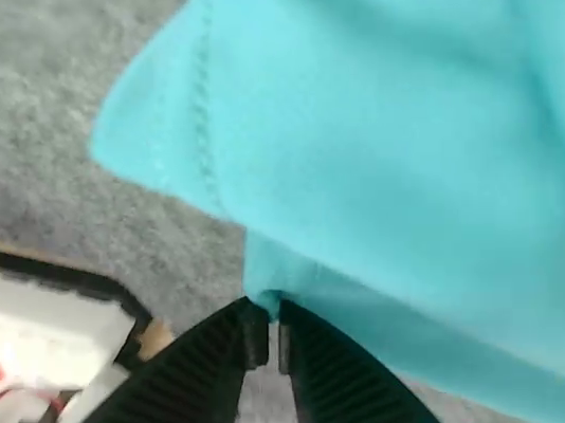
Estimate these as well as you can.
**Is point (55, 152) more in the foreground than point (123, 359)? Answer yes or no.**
yes

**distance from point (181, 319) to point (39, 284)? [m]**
They're about 0.051 m apart.

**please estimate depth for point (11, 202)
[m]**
It's about 0.135 m away.

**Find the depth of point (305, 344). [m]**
0.107 m.

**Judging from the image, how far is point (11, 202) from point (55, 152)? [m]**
Just about 0.030 m.

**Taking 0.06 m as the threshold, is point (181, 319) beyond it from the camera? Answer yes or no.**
yes

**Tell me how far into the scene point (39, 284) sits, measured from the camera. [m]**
Maybe 0.160 m.

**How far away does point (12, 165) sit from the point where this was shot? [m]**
The camera is 0.125 m from point (12, 165).

